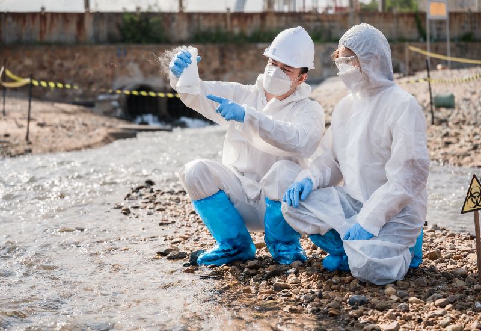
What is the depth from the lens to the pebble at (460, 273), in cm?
393.2
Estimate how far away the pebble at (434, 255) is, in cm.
440.6
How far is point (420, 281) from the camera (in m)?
3.780
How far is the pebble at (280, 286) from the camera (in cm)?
384.4
